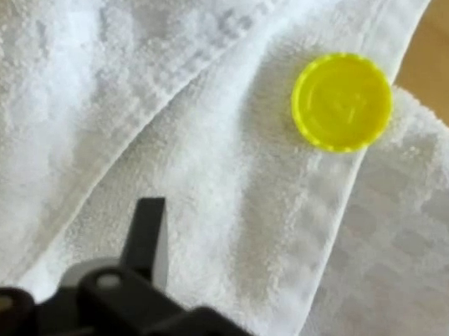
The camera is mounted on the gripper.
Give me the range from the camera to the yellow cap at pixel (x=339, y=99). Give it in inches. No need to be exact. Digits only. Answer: 7
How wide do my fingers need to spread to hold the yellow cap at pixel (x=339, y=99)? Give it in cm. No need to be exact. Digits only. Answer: 3
